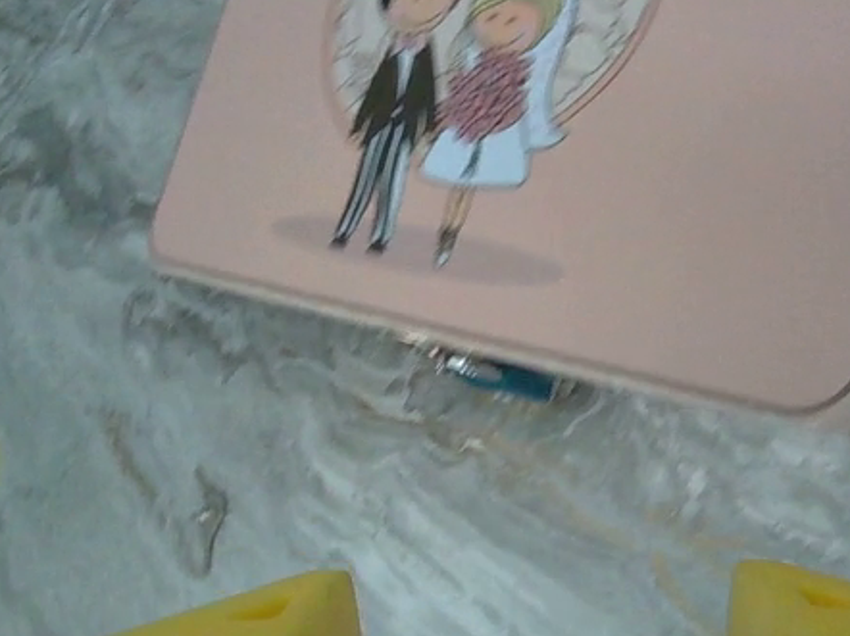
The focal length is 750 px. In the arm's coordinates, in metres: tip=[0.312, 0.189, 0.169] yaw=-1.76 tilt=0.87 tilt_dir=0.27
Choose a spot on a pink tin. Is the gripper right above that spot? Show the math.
Pink tin: pixel (725, 145)
Going straight down, the gripper lands at: (785, 567)
Error right in the image ≈ 0.014 m (measured in the arm's xy plane; from this camera angle, the point appears left of the landing spot)
Error up in the image ≈ 0.093 m
Image right, in the arm's axes = (cos(yaw), sin(yaw)) = (cos(-1.76), sin(-1.76)) = (-0.188, -0.982)
Image up, in the arm's axes = (-sin(yaw), cos(yaw)) = (0.982, -0.188)
Move = error right × image right + error up × image up = 0.014 × (-0.188, -0.982) + 0.093 × (0.982, -0.188) = (0.089, -0.031) m
Target = tip + move = (0.312, 0.189) + (0.089, -0.031) = (0.401, 0.158) m
Distance to move = √(0.089² + (-0.031)²) = 0.094 m
Lined up (within 0.02 m)? 0.094 ≥ 0.02, so no
